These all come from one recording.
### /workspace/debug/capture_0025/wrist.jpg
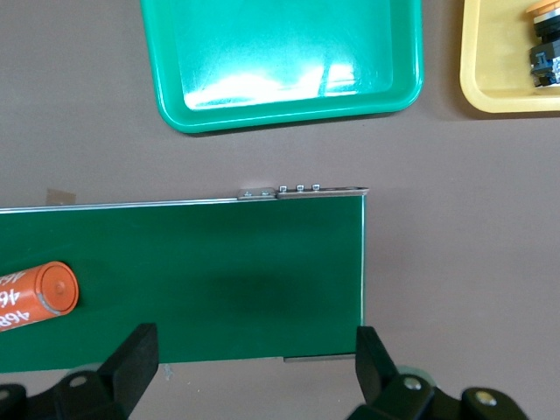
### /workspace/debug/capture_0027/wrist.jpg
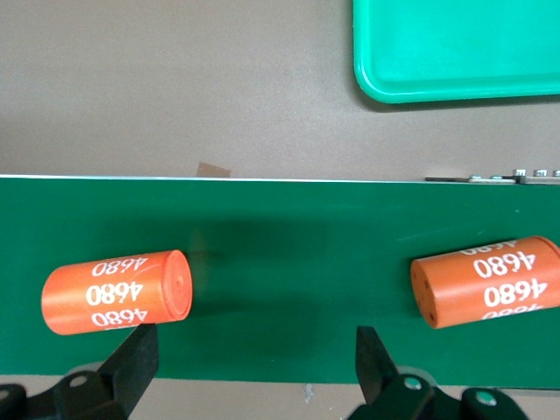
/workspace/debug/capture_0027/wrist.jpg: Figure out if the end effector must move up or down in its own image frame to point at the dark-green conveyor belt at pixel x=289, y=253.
up

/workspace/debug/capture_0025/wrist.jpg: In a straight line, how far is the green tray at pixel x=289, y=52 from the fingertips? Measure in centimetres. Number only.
27.4

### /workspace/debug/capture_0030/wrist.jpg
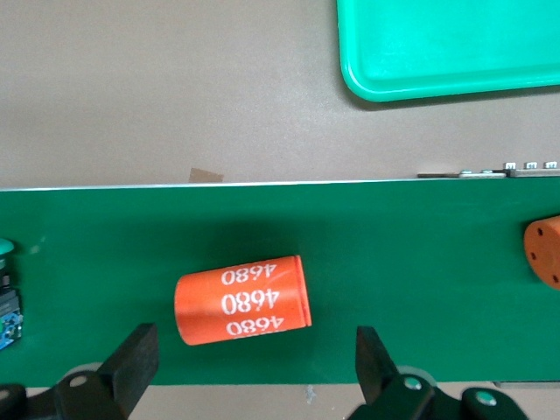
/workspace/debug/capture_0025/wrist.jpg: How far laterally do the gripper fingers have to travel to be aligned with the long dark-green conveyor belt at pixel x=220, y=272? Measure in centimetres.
left by 4.3

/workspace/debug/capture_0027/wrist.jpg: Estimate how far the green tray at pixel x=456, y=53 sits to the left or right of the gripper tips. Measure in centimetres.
right by 15.9

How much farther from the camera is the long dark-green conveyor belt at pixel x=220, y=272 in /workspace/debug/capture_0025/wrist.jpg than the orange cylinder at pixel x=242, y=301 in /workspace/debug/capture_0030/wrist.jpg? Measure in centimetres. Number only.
10.1

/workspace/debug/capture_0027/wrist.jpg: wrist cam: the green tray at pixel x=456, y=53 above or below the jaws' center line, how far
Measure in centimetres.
up by 17.8

